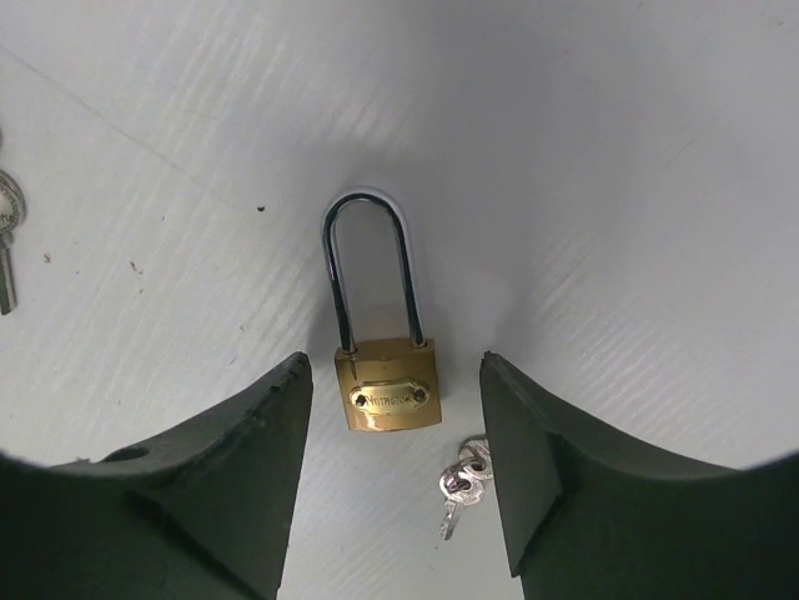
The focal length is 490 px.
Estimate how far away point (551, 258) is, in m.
0.136
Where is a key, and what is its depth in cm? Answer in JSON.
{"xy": [13, 200], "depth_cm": 13.7}
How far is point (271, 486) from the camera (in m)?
0.101
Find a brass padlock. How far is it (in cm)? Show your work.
Location: (387, 375)
Endpoints: (366, 189), (393, 430)
Apparent size = sqrt((393 - 366)^2 + (430 - 189)^2) = 243 px
Actual size: about 7.1 cm
Depth = focal length * actual size / apparent size = 490 * 7.1 / 243 = 14.3 cm
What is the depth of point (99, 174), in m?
0.135
